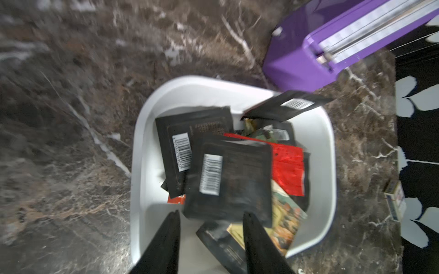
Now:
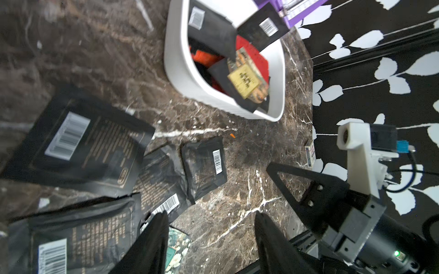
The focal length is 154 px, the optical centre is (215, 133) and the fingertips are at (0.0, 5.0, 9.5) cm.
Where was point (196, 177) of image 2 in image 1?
out of view
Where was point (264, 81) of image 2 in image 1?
[292, 204]
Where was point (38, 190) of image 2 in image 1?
out of view
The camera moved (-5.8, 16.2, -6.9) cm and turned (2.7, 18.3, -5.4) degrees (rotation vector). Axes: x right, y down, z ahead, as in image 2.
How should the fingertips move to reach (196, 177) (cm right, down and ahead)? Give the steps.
In image 1: out of view, so can't triangulate
Estimated depth ≈ 22.4 cm
Right of the camera ≈ -2.7 cm
Down from the camera ≈ 6.1 cm
Offset = (right, down, depth) − fingertips = (-2.7, 6.1, 22.4) − (0.0, 5.0, 9.5) = (-2.7, 1.1, 12.9) cm
Between the fingers? no
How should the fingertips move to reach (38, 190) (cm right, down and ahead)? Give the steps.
In image 1: out of view, so can't triangulate
Estimated depth ≈ 12.0 cm
Right of the camera = (x − centre x) × depth ÷ focal length = (38 − 215) × 12.0 ÷ 154 = -13.8 cm
Down from the camera = (y − centre y) × depth ÷ focal length = (190 − 133) × 12.0 ÷ 154 = 4.4 cm
Offset = (right, down, depth) − fingertips = (-13.8, 4.4, 12.0) − (0.0, 5.0, 9.5) = (-13.8, -0.6, 2.5) cm
Between the fingers? no
